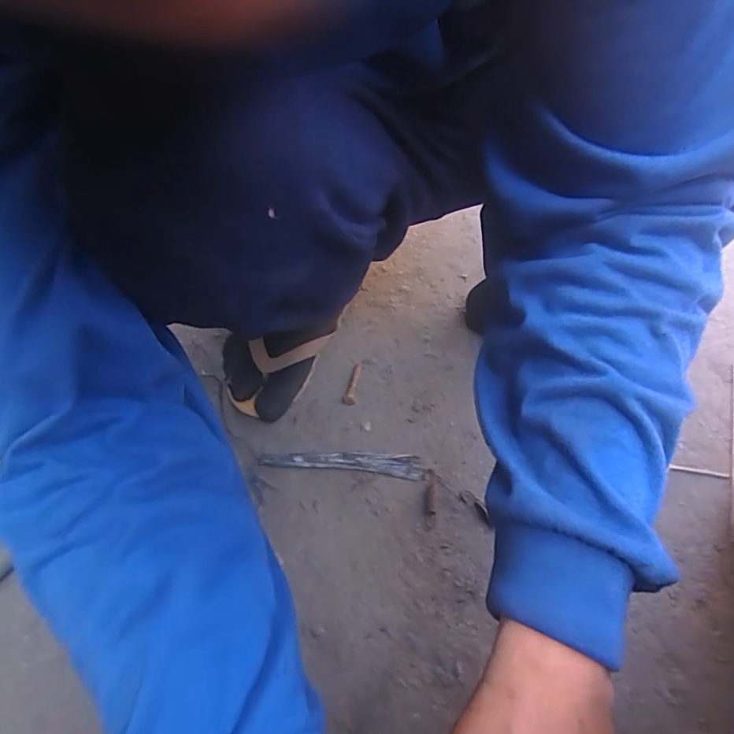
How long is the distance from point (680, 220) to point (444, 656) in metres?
0.349

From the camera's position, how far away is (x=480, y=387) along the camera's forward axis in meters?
0.281

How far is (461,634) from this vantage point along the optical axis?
39.6 cm

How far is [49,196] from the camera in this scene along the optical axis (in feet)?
0.613

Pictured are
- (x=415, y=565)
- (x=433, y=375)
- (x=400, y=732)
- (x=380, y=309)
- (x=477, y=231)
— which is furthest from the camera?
(x=477, y=231)

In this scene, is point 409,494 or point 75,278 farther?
point 409,494

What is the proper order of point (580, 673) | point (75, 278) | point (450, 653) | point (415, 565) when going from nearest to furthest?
point (580, 673) → point (75, 278) → point (450, 653) → point (415, 565)

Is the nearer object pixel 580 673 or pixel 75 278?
pixel 580 673

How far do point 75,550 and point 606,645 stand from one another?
8.32 inches

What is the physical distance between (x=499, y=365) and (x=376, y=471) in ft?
0.777

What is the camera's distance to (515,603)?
0.186 m

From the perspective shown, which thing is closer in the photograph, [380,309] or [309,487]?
[309,487]

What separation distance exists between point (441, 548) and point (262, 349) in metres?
0.258

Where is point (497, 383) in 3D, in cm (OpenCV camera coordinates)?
(7.1, 0.9, 26.6)

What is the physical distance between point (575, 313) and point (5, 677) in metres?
0.448

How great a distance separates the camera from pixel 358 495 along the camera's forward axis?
0.460m

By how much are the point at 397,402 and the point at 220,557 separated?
32.9cm

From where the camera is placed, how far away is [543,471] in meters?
0.211

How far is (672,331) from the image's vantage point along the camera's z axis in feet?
0.695

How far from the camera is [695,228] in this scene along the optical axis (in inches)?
8.38

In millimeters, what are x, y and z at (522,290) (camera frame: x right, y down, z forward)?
(82, -40, 255)

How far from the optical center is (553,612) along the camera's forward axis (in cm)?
17.6

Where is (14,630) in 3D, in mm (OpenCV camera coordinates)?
(-262, 196, 363)
